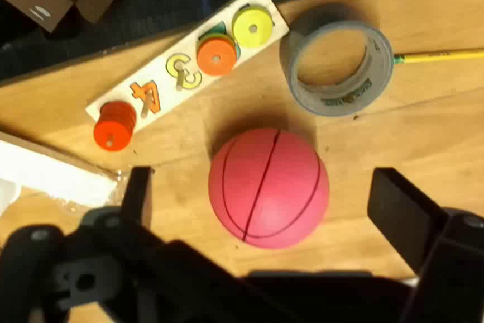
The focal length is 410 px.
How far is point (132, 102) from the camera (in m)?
0.423
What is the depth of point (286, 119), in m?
0.443
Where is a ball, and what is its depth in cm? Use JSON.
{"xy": [268, 189], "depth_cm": 36.3}
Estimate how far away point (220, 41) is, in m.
0.363
